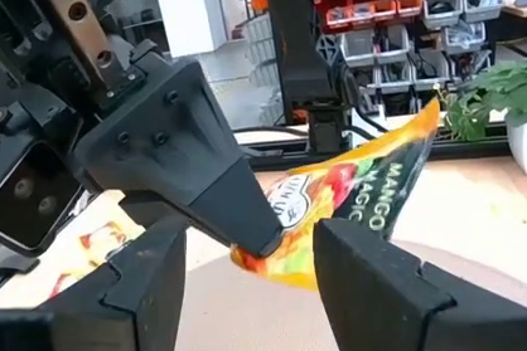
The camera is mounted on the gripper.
### how far is the hand from the orange-yellow tea sachet at (348, 200) at the finger tips
(Unit: cm)
5.4 cm, roughly.

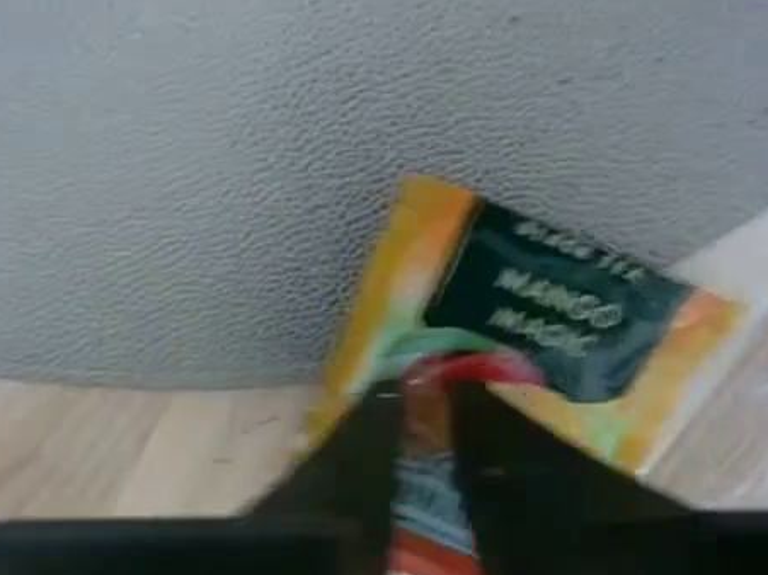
### how far is the hand from the orange-yellow tea sachet at (550, 308) at the finger tips
(Unit: cm)
3.3 cm, roughly.

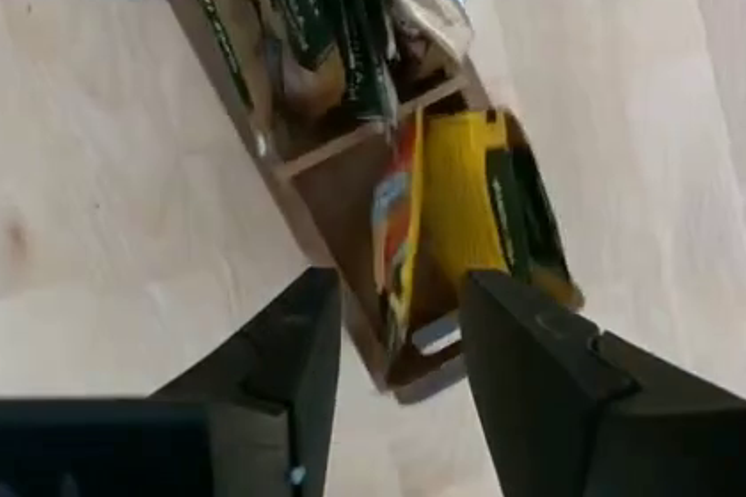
### how far is the hand from the orange-yellow sachets at (475, 222) at the finger tips
(Unit: cm)
5.4 cm, roughly.

